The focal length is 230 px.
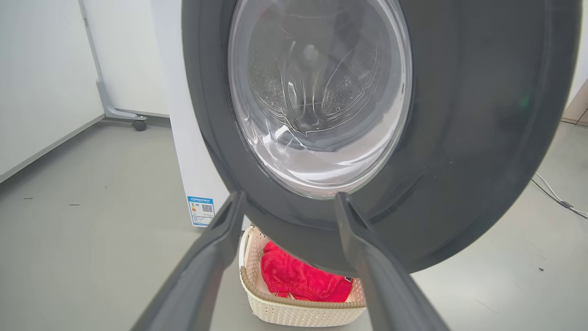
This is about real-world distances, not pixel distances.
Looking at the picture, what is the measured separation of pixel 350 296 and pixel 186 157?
49.2cm

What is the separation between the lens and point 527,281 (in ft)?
2.12

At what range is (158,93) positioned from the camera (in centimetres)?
100.0

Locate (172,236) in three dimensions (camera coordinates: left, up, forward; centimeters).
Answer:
(35.0, -16.5, 62.7)

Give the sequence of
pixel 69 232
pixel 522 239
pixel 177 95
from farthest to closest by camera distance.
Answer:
1. pixel 522 239
2. pixel 69 232
3. pixel 177 95

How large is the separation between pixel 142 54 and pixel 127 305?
3.125ft

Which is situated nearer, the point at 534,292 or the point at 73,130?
the point at 534,292

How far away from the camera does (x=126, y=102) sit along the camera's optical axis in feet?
3.38

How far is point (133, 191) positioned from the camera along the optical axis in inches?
29.84

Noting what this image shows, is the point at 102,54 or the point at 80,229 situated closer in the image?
the point at 80,229

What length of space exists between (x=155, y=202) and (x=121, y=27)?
0.73 meters

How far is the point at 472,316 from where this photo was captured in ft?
1.78

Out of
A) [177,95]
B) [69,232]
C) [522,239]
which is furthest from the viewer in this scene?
[522,239]

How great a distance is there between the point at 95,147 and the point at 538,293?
169.3cm

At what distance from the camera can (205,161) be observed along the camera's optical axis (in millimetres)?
505

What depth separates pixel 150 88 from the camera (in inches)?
38.97

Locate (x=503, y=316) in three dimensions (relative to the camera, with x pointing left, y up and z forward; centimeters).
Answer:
(-53.4, -35.5, 54.7)

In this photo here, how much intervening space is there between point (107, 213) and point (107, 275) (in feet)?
0.77

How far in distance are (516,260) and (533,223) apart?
1.089 ft

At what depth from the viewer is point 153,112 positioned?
3.486 ft

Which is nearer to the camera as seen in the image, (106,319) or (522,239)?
(106,319)

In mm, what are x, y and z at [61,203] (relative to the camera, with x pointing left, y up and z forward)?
(743, -79, 670)

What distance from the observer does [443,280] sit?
61.8cm
